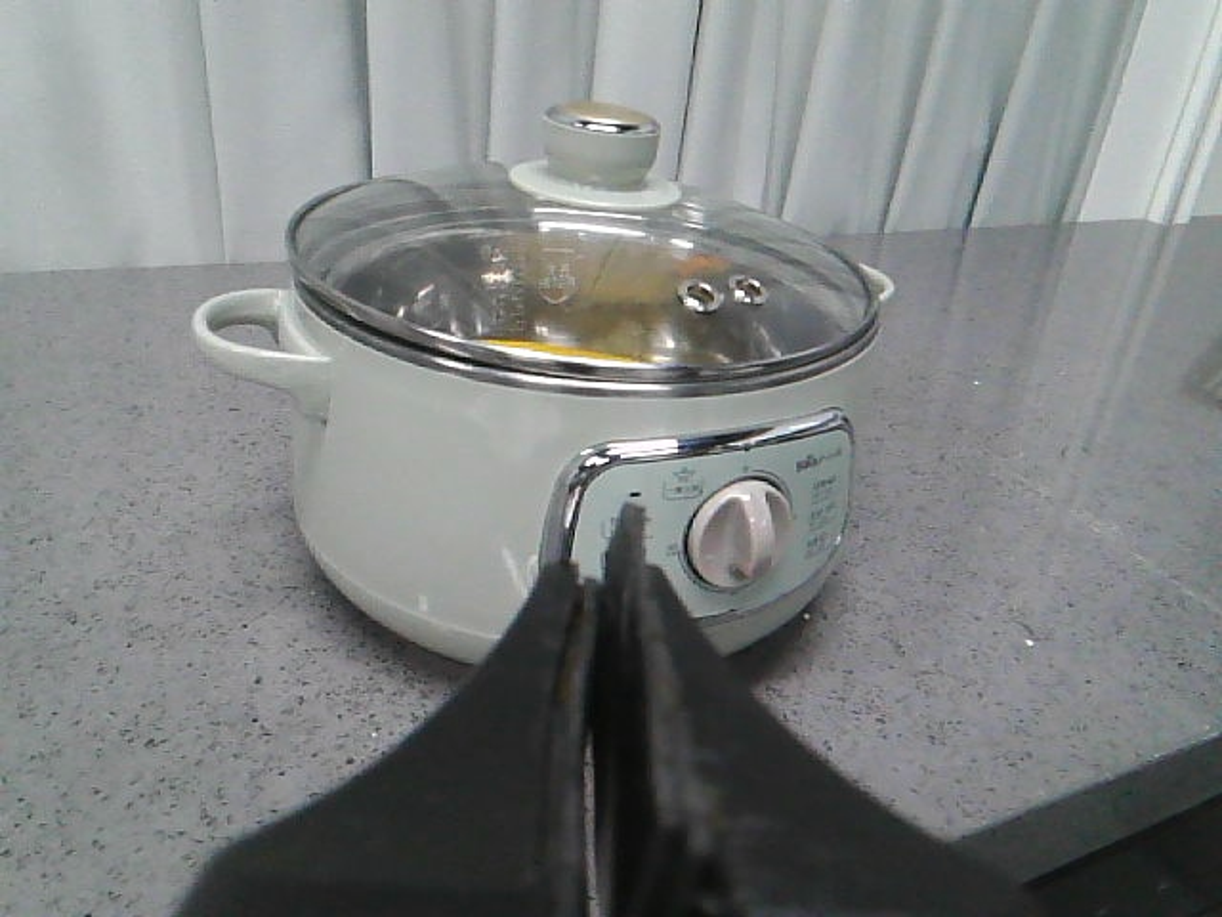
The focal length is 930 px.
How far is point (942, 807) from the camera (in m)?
0.327
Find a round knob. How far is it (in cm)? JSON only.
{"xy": [739, 530], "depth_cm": 30.6}
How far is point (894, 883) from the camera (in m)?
0.056
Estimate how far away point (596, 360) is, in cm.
29.0
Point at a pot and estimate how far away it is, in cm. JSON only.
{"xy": [520, 352], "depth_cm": 29.0}
